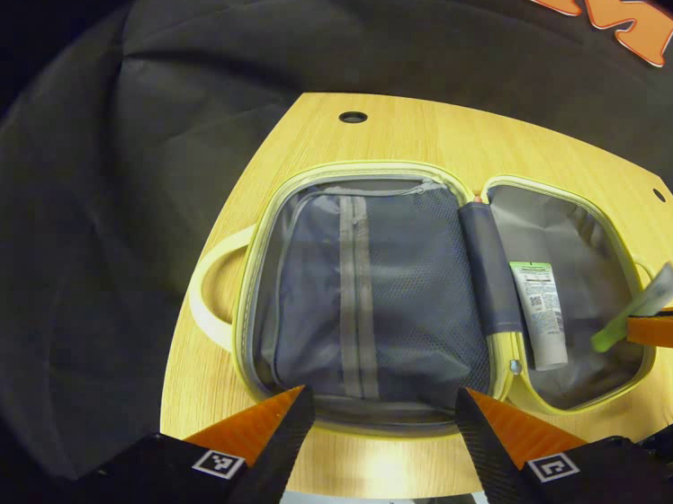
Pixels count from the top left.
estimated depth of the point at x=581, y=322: 251 mm
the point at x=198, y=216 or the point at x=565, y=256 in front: the point at x=565, y=256
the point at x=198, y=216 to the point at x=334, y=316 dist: 719 mm
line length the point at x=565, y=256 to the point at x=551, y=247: 26 mm
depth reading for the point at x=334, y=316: 257 mm
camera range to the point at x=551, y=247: 322 mm
